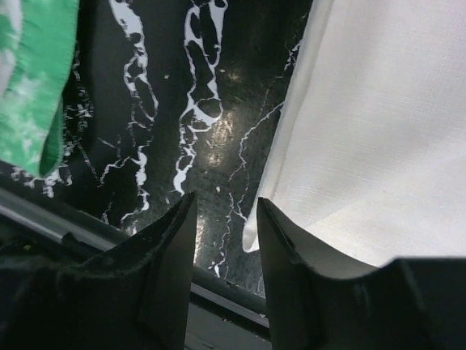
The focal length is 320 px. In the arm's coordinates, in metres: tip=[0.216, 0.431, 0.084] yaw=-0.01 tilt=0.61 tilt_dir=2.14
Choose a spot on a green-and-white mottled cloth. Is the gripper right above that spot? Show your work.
Green-and-white mottled cloth: at (22, 9)
Going straight down, the gripper lands at: (262, 158)
Gap right in the picture ≈ -0.158 m
Gap up in the picture ≈ 0.094 m
Picture right, in the arm's axes = (cos(yaw), sin(yaw)) = (cos(-0.01), sin(-0.01)) = (1.000, -0.010)
Picture up, in the arm's axes = (-sin(yaw), cos(yaw)) = (0.010, 1.000)
Move = gap right * picture right + gap up * picture up = -0.158 * (1.000, -0.010) + 0.094 * (0.010, 1.000) = (-0.157, 0.096) m
Target = tip + move = (0.216, 0.431) + (-0.157, 0.096) = (0.059, 0.527) m
Distance to move = sqrt((-0.157)^2 + 0.096^2) = 0.184 m
Lined up (within 0.02 m)? 0.184 >= 0.02, so no
